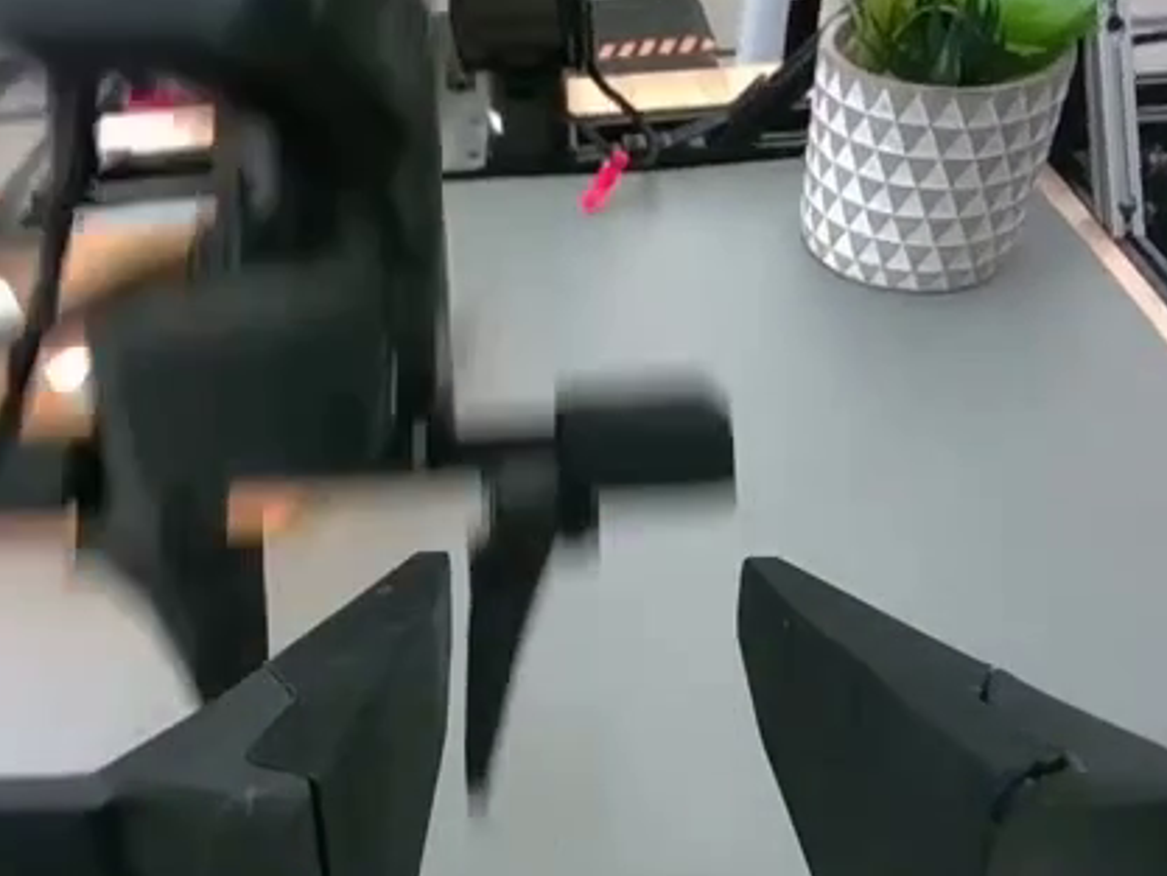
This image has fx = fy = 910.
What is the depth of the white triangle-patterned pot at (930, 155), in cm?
48.1
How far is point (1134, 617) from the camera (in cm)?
37.2
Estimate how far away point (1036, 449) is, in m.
0.439
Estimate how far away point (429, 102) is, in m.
0.196
